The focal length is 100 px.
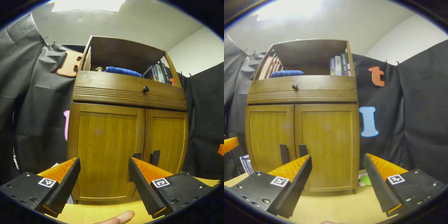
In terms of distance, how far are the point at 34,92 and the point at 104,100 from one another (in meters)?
0.49

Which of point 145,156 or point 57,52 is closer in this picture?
point 145,156

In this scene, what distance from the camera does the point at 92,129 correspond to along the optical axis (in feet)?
1.05

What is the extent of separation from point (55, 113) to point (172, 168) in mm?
788

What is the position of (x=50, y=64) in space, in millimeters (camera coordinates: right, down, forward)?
(-509, -460, 634)

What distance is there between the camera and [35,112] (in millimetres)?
477

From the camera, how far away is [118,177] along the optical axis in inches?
11.72

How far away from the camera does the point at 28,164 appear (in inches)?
14.65

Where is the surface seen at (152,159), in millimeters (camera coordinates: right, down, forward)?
(148, 192, 300)

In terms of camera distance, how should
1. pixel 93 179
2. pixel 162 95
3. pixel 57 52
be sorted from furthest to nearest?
pixel 57 52
pixel 162 95
pixel 93 179

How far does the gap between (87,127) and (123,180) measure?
0.28m

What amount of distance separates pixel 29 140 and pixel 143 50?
1102mm

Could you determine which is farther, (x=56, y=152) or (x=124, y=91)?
(x=56, y=152)

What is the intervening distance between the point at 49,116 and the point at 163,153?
680mm

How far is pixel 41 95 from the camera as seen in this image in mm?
523

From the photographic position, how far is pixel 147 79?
42.5cm

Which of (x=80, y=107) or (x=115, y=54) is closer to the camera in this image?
(x=80, y=107)

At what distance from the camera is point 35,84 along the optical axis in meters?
0.49

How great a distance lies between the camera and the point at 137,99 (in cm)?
37.7

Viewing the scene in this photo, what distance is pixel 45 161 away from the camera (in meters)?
0.49

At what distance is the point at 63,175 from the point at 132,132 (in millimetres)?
293

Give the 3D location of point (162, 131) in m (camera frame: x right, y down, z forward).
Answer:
(0.213, 0.090, 0.370)

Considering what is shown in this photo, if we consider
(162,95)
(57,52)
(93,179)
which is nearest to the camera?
(93,179)
